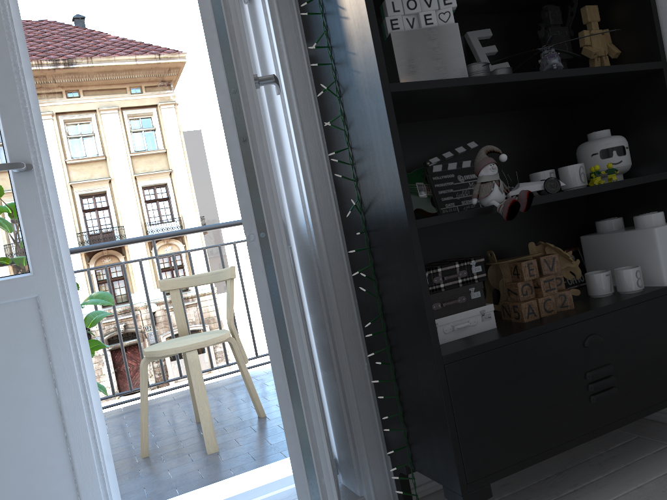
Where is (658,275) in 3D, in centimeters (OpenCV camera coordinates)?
(89, 6, 158)

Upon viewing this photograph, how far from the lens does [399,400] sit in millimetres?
1445

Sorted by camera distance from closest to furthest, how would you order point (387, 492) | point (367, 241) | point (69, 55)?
point (367, 241) → point (387, 492) → point (69, 55)

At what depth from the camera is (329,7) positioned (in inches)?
54.8

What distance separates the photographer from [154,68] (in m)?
23.0

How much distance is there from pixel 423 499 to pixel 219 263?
4367 centimetres

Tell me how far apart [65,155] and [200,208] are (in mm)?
22106

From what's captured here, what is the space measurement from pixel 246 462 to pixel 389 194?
1288 mm

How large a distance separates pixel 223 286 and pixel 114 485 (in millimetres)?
43634

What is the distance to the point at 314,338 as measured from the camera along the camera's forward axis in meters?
1.68

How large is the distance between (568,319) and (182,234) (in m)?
2.69

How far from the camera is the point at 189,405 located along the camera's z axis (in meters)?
3.19

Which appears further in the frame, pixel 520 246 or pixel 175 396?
pixel 175 396

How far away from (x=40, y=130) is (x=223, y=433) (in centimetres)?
155

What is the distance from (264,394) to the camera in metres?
3.09

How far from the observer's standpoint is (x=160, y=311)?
75.0 feet

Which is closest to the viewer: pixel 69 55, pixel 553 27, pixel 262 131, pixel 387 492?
pixel 262 131

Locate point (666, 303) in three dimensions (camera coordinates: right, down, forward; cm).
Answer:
(89, 13, 154)

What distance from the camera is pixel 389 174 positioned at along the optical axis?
1.28 m

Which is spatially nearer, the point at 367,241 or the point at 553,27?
the point at 367,241

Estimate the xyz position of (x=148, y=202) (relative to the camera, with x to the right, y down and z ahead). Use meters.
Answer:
(-7.39, -2.08, 23.10)

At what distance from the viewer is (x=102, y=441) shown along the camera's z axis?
150 cm
